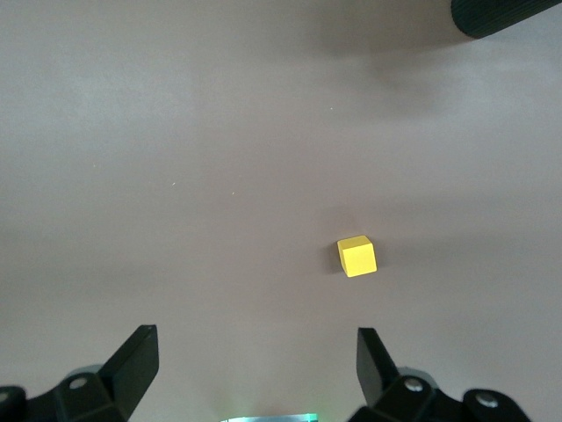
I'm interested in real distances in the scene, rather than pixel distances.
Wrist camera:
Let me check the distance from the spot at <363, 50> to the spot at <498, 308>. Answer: Around 52.2 cm
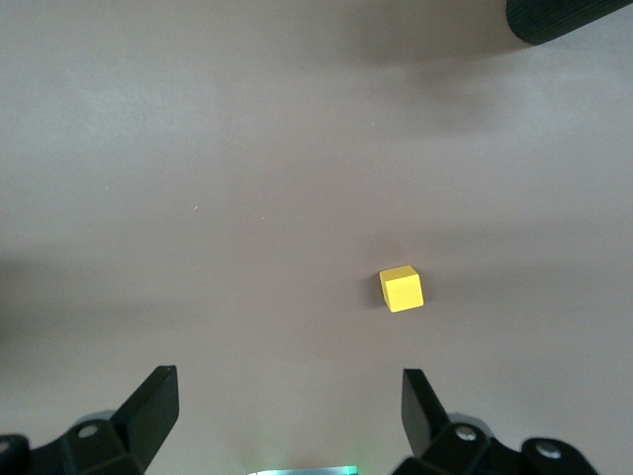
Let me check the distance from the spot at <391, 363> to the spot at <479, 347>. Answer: Around 14.7 cm
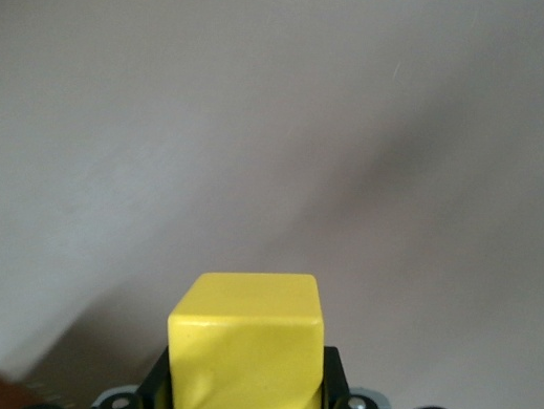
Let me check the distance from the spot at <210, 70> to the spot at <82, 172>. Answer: Around 17.3 cm
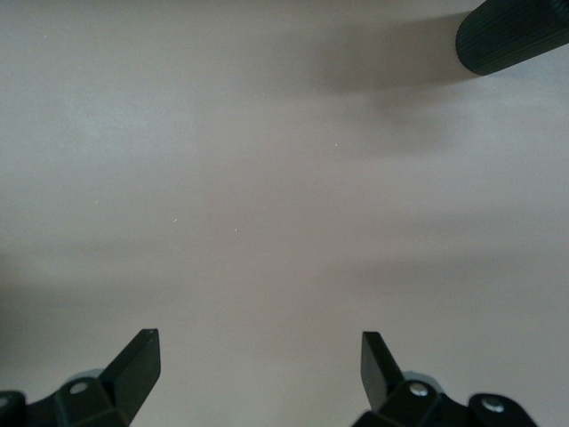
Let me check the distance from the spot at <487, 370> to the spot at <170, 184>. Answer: Around 63.7 cm
